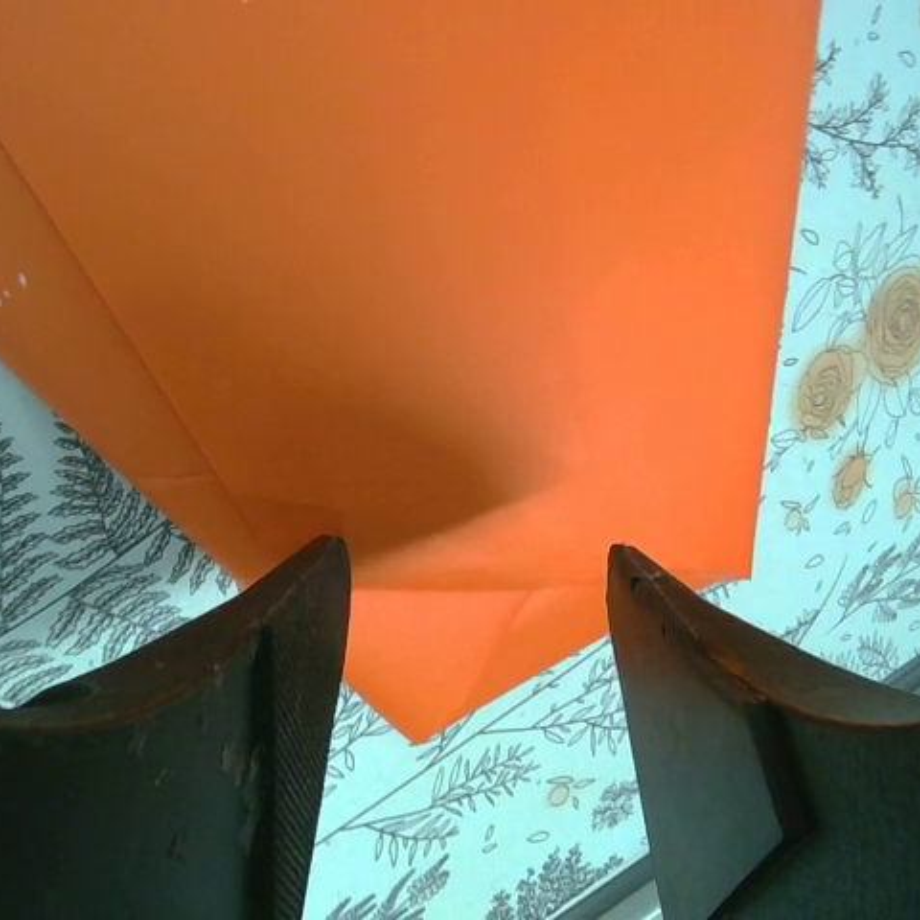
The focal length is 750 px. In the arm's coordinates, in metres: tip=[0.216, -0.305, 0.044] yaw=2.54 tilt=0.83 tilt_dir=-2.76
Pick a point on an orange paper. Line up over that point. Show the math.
Orange paper: pixel (414, 278)
Where the gripper would land: (412, 520)
Error right in the picture ≈ 0.000 m
Error up in the picture ≈ 0.053 m
Picture right, in the arm's axes = (cos(yaw), sin(yaw)) = (cos(2.54), sin(2.54)) = (-0.824, 0.566)
Picture up, in the arm's axes = (-sin(yaw), cos(yaw)) = (-0.566, -0.824)
Move = error right × picture right + error up × picture up = 0.000 × (-0.824, 0.566) + 0.053 × (-0.566, -0.824) = (-0.030, -0.044) m
Goal = tip + move = (0.216, -0.305) + (-0.030, -0.044) = (0.186, -0.349) m
Length of the move = √((-0.030)² + (-0.044)²) = 0.053 m
Lined up already (within 0.02 m)? 0.053 ≥ 0.02, so no
